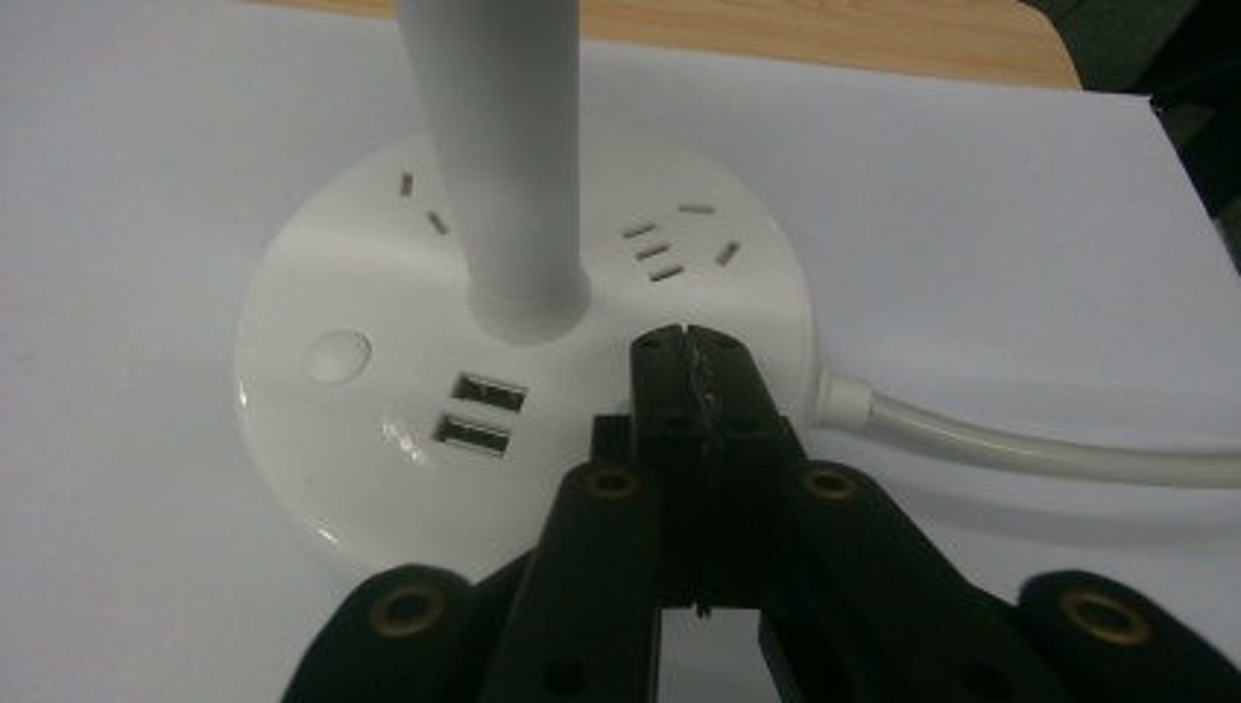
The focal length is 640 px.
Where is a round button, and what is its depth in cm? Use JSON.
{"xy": [335, 352], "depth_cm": 12.3}
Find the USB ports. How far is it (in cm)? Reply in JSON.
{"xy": [490, 393], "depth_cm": 11.9}
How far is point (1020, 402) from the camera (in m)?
0.159
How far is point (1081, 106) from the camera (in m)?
0.219
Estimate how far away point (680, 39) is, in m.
0.268
